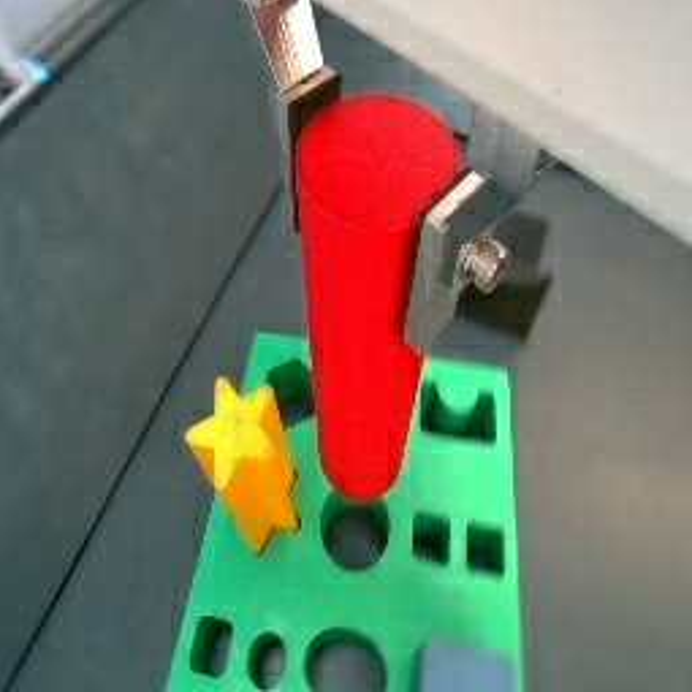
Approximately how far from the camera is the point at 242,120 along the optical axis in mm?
519

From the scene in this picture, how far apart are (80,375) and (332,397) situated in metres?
0.30

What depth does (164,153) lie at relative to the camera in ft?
1.46

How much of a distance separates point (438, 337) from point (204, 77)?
13.74 inches

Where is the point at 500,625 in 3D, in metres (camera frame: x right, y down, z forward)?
(0.105, 0.142, 0.288)

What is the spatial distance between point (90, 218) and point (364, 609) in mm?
353

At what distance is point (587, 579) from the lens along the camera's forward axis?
1.132 feet

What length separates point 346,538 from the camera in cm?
35.6

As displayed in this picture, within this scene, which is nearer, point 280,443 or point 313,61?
point 313,61

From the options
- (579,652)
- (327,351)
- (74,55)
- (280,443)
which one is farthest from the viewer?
(74,55)

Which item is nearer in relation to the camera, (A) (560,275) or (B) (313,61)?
(B) (313,61)

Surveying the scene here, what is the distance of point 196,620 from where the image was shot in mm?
293

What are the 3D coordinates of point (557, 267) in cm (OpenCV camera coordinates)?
(24.1, -6.7, 48.8)

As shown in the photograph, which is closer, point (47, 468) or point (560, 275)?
point (47, 468)

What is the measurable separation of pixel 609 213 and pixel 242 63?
0.47m

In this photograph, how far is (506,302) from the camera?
425 millimetres

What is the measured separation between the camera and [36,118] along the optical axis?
369mm

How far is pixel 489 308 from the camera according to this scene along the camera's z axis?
437 millimetres

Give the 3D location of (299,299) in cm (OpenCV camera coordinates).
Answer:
(-5.2, -3.9, 47.6)

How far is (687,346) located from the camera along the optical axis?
43.8cm

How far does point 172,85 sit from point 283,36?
404 mm

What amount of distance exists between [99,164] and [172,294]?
0.372ft

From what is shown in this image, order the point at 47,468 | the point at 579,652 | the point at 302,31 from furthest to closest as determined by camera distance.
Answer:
the point at 47,468 → the point at 579,652 → the point at 302,31
